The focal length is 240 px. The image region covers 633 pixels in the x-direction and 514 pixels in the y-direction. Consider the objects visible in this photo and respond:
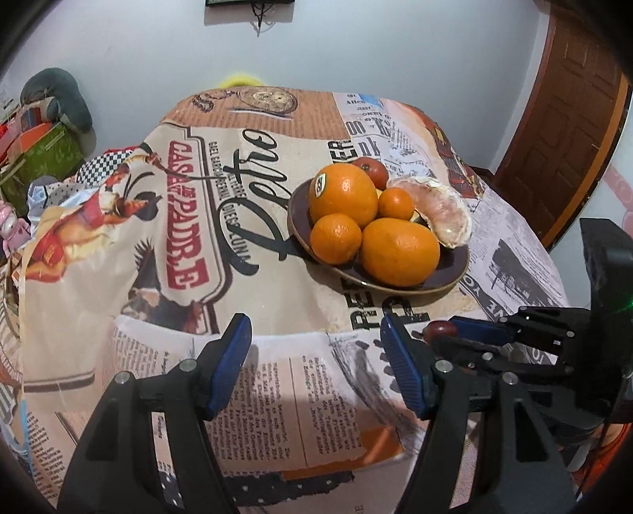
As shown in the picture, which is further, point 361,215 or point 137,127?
point 137,127

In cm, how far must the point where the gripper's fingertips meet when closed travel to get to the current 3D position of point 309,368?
4.6

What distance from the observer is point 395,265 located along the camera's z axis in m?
0.162

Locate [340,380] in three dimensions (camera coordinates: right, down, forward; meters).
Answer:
(0.016, 0.084, 0.147)

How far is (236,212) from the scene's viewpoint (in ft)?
0.775

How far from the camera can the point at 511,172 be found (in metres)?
1.524

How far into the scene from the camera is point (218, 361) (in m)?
0.076

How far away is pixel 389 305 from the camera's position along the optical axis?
19.3cm

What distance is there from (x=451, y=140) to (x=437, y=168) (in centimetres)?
154.7

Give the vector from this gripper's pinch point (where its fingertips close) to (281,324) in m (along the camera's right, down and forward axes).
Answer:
(-0.026, 0.015, 0.040)

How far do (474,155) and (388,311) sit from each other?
2.132 meters

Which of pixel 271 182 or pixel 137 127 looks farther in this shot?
pixel 137 127

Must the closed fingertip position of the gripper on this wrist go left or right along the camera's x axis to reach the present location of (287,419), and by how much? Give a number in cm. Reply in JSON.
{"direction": "left", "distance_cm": 1.9}

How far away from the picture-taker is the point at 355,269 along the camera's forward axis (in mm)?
182

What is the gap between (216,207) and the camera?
242 millimetres

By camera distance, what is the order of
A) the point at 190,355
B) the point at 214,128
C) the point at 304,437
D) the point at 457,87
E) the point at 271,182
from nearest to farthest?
the point at 304,437 < the point at 190,355 < the point at 271,182 < the point at 214,128 < the point at 457,87

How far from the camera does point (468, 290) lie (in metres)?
0.211

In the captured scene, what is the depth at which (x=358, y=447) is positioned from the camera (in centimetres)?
11.4

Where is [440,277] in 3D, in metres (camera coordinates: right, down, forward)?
(0.111, 0.020, 0.199)

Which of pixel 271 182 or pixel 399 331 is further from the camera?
pixel 271 182

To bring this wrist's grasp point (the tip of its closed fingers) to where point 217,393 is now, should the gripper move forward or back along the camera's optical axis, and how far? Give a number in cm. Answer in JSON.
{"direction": "back", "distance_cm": 6.6}

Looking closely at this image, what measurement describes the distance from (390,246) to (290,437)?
0.463ft

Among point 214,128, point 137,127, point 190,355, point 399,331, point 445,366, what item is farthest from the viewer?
point 137,127

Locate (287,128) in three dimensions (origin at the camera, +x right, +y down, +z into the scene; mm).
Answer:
(-54, -223, 386)

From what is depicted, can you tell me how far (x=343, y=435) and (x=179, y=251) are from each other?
7.84 inches

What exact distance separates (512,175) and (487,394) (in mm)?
2311

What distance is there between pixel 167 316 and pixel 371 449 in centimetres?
16.9
